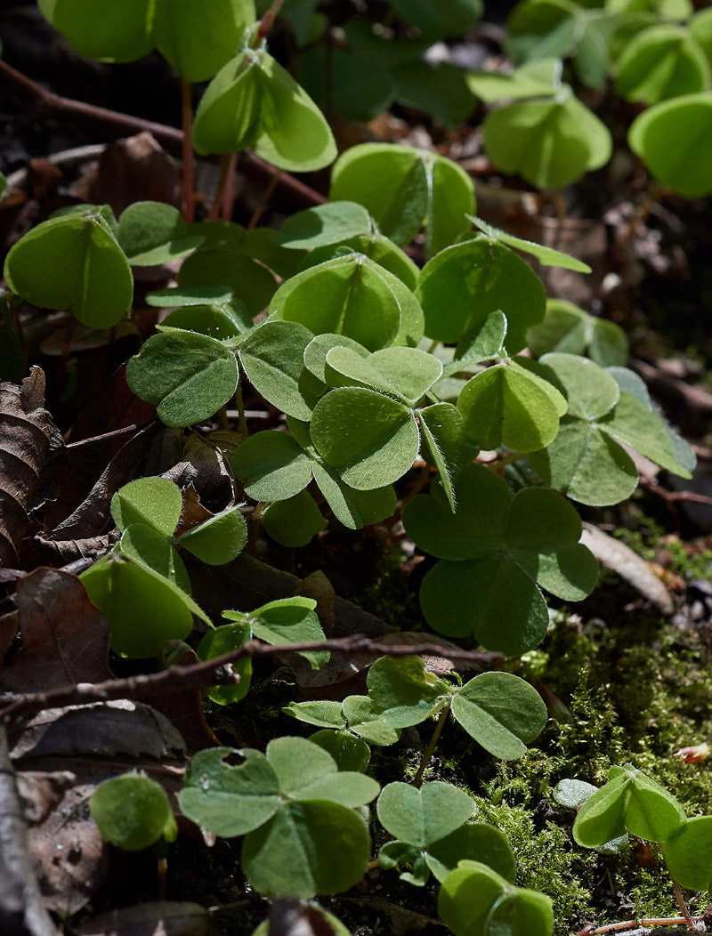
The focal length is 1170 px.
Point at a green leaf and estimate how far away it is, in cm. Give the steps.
Position in the image: (497, 559)
Edge pixels: (410, 501), (579, 598)
Apparent size = sqrt((579 - 410)**2 + (598 - 501)**2) = 195 px
True size ~ 4.1 cm
Depth = focal length * true size / apparent size = 1170 * 4.1 / 195 = 24.6 cm
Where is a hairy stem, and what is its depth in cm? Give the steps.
Position in the image: (431, 746)
Edge pixels: (414, 786), (448, 705)
Apparent size = sqrt((448 - 414)**2 + (786 - 705)**2) = 88 px
True size ~ 1.6 cm
Depth = focal length * true size / apparent size = 1170 * 1.6 / 88 = 21.3 cm
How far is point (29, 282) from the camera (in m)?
0.25
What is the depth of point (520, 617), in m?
0.24
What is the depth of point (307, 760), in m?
0.20
